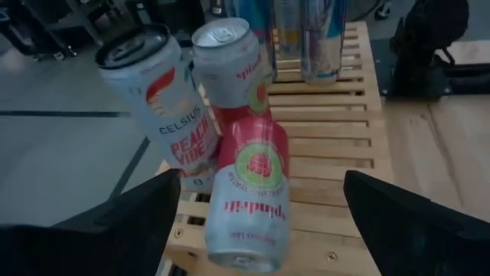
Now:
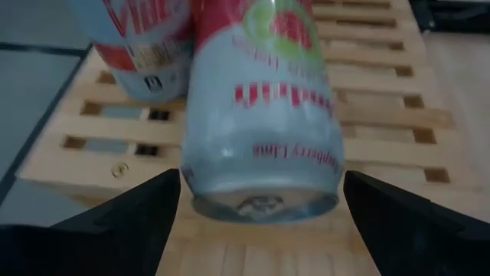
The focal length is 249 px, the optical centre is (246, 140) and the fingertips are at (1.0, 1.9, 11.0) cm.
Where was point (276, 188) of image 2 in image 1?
[245, 253]
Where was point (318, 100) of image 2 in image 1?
[265, 209]
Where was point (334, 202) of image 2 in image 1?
[278, 264]
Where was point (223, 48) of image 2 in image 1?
[223, 178]
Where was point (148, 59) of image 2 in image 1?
[194, 172]
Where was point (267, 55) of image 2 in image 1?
[242, 185]
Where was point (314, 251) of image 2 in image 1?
out of view
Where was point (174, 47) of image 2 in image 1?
[208, 163]
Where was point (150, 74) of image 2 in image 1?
[195, 178]
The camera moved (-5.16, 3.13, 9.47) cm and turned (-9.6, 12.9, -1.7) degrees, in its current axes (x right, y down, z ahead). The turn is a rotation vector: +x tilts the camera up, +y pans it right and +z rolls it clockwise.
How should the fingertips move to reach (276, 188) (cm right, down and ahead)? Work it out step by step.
In image 1: (245, 253)
Lens distortion: small
Corrected for the turn = (245, 253) rotated by (9.6, -12.9, 1.7) degrees = (187, 207)
Shift in x = 187 - 276 = -89 px
Pixels from centre = 187 - 246 = -59 px
Depth = (focal length * move right - pixels from centre * move ahead) / shift = (249 * (-5.16) - (-59) * 9.47) / (-89) = (-1284.84 - (-558.73)) / (-89) = -726.11 / (-89) = 8.2 cm
Right of the camera = (x - centre x) * depth / focal length = (276 - 246) * 8.2 / 249 = 1.0 cm
Down from the camera = (y - centre y) * depth / focal length = (188 - 140) * 8.2 / 249 = 1.6 cm
From the fingertips = (right, down, depth) - fingertips = (1.0, 1.6, 8.2) - (1.0, 1.9, 11.0) = (0.0, -0.3, -2.8) cm
Would the fingertips close on that exact spot? maybe
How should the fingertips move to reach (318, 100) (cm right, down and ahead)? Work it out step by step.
In image 1: (265, 209)
Lens distortion: small
Corrected for the turn = (265, 209) rotated by (9.6, -12.9, 1.7) degrees = (207, 166)
Shift in x = 207 - 318 = -111 px
Pixels from centre = 207 - 246 = -39 px
Depth = (focal length * move right - pixels from centre * move ahead) / shift = (249 * (-5.16) - (-39) * 9.47) / (-111) = (-1284.84 - (-369.33)) / (-111) = -915.51 / (-111) = 8.2 cm
Right of the camera = (x - centre x) * depth / focal length = (318 - 246) * 8.2 / 249 = 2.4 cm
Down from the camera = (y - centre y) * depth / focal length = (100 - 140) * 8.2 / 249 = -1.3 cm
From the fingertips = (right, down, depth) - fingertips = (2.4, -1.3, 8.2) - (1.0, 1.9, 11.0) = (1.4, -3.2, -2.8) cm
Would the fingertips close on that exact spot? no
